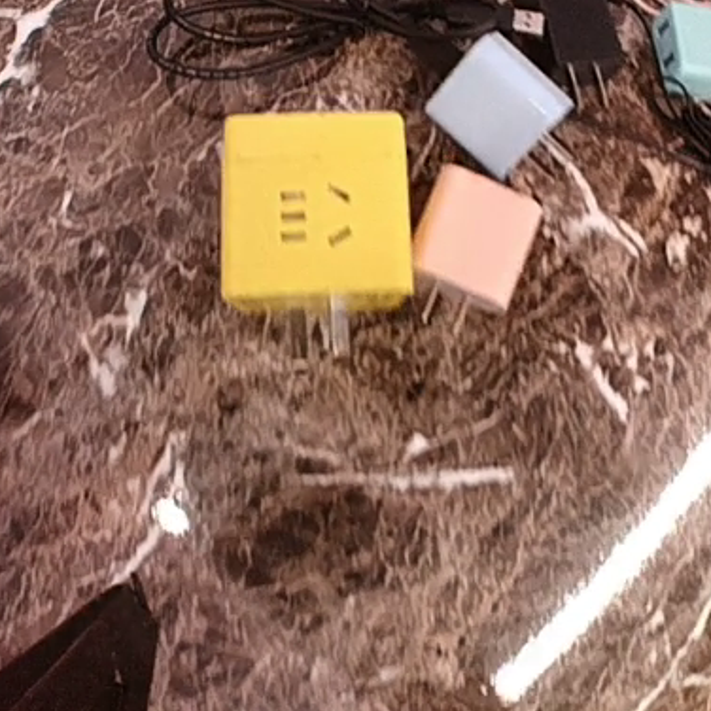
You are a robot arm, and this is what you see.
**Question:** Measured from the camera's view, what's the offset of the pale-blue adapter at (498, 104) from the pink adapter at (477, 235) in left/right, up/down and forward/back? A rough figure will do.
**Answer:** 9 millimetres right, 50 millimetres up, 1 millimetre forward

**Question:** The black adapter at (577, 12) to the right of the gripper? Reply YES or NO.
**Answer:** YES

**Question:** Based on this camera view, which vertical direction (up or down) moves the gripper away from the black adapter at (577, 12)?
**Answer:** down

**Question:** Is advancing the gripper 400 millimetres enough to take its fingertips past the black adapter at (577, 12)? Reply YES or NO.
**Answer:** YES

